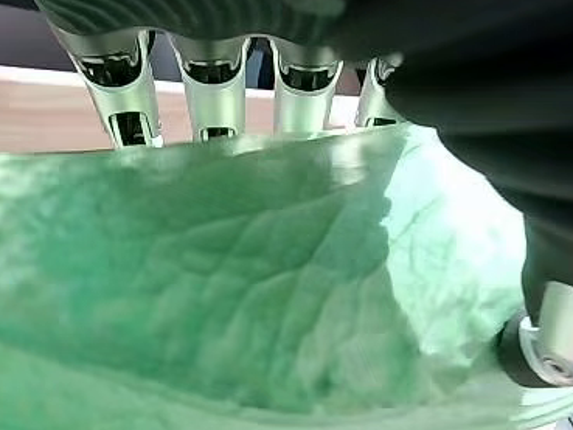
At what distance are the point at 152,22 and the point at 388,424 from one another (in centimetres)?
9.5

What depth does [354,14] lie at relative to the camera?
0.07 m

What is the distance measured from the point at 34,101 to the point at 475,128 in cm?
27.1

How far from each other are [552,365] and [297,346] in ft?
0.17

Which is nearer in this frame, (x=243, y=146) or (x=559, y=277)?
(x=559, y=277)

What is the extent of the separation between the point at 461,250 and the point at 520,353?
0.03m

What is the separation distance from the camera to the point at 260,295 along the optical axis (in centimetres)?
10.5

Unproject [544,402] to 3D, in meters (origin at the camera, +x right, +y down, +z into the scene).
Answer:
(0.065, 0.048, 0.120)

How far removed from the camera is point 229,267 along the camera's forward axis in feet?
0.35

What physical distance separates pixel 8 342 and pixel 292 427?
6.3 cm

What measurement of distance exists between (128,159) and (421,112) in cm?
7.2

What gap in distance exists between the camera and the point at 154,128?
13.6cm

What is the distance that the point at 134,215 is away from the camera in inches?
4.27

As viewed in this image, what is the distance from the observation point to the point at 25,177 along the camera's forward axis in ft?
0.35

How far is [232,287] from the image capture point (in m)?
0.10

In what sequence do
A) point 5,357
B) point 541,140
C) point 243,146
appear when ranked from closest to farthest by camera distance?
1. point 541,140
2. point 5,357
3. point 243,146

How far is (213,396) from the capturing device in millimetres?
99

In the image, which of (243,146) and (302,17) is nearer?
(302,17)

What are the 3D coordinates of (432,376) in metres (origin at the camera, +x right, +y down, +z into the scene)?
(0.033, 0.036, 0.106)

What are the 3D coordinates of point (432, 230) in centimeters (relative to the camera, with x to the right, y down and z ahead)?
(3.6, 0.4, 12.1)

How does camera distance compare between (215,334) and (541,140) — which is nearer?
(541,140)

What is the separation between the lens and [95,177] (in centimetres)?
11.1

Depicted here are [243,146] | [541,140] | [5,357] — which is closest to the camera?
[541,140]
